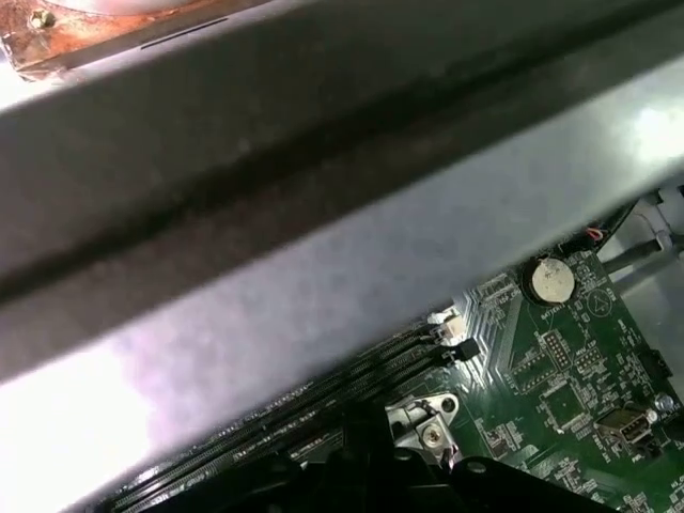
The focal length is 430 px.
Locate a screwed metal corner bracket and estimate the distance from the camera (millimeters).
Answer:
(422, 410), 166 millimeters

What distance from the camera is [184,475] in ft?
0.497

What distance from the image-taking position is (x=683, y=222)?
213 millimetres

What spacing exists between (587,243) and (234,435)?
170 mm

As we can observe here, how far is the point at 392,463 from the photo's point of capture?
0.106 m

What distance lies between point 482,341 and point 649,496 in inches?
3.78

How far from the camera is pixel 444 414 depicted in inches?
6.66

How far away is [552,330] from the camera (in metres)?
0.183

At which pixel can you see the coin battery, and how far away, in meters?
[550, 280], 0.181 meters

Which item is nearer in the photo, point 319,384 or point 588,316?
point 319,384

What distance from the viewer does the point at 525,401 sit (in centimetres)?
17.6

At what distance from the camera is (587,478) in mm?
174

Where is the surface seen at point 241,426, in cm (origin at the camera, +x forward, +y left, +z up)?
(15.6, 3.6, -6.1)

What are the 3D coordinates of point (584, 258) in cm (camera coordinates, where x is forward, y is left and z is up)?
(19.1, -11.1, 0.1)

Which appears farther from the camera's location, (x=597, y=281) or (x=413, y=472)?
(x=597, y=281)

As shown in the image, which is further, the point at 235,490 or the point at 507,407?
the point at 507,407

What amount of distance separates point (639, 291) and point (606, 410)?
6.7 cm

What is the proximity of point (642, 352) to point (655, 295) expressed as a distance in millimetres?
40

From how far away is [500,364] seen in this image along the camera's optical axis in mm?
177
